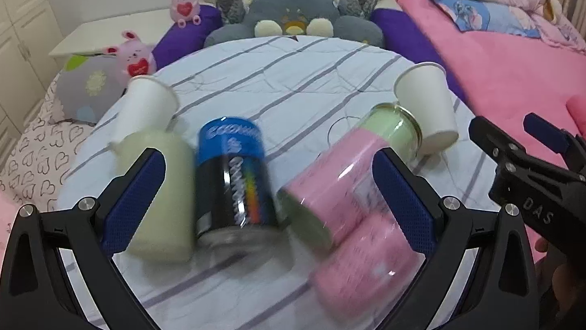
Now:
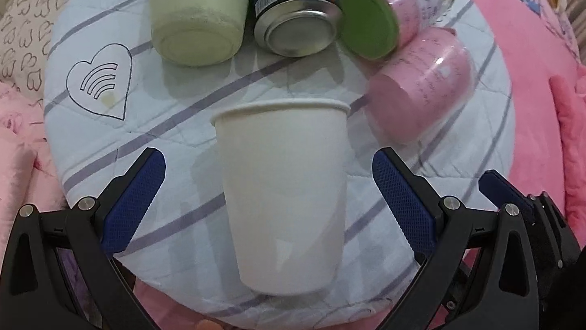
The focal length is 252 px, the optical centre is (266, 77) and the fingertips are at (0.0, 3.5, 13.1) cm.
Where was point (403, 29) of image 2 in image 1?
[337, 232]
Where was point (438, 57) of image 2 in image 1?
[369, 258]
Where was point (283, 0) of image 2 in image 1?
[212, 228]
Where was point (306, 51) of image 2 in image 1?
[252, 250]
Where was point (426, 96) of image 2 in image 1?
[352, 298]
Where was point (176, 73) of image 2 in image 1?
[152, 264]
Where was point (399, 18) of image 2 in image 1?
[332, 225]
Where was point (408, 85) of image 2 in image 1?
[333, 292]
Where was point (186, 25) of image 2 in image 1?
[143, 250]
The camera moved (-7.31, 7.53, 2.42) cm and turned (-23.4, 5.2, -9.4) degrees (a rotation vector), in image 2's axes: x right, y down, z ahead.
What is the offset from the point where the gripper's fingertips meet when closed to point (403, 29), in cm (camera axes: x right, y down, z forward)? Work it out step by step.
In image 1: (337, 232)
Lens distortion: too large to triangulate
Depth by eye ~ 15.2 cm
Right of the camera ~ 9.3 cm
Down from the camera ~ -3.3 cm
From the fingertips = (right, down, depth) - fingertips = (9.3, -3.3, 15.2) - (0.0, 3.5, 13.1) = (9.3, -6.8, 2.1) cm
Between the fingers? no
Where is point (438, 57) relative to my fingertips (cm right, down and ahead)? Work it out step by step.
In image 1: (369, 258)
Lens distortion: too large to triangulate
Depth by eye ~ 13.4 cm
Right of the camera ~ 11.0 cm
Down from the camera ~ -1.3 cm
From the fingertips = (right, down, depth) - fingertips = (11.0, -1.3, 13.4) - (0.0, 3.5, 13.1) = (11.0, -4.8, 0.3) cm
Between the fingers? no
